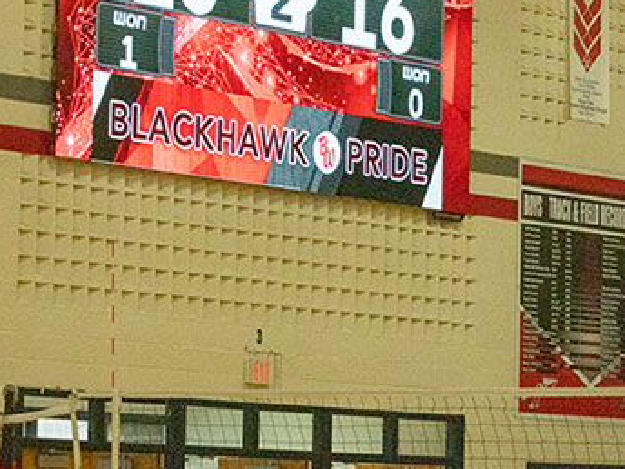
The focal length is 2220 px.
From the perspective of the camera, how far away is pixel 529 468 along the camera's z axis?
66.4 feet

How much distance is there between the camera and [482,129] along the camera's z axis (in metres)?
19.9

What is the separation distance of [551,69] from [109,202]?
511 cm

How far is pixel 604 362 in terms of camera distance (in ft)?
67.4

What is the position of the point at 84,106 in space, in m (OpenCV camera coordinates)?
(-1.76, -0.99, 17.17)

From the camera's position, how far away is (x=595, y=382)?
2036 centimetres

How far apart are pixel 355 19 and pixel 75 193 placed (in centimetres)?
304

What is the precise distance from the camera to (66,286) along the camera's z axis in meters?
17.2

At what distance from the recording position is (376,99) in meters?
18.8

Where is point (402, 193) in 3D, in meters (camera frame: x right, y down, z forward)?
(0.77, -0.35, 19.05)

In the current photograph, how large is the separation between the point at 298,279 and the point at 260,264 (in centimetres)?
42

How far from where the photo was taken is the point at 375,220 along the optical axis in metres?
19.1

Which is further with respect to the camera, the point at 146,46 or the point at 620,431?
the point at 620,431

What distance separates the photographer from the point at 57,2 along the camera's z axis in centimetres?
1712

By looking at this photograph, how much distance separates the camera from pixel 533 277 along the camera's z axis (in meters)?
20.2

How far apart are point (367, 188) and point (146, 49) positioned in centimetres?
245

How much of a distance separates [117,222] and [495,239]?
158 inches

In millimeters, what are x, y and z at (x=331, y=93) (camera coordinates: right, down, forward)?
(159, -1174, 18512)

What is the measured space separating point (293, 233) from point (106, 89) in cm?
220
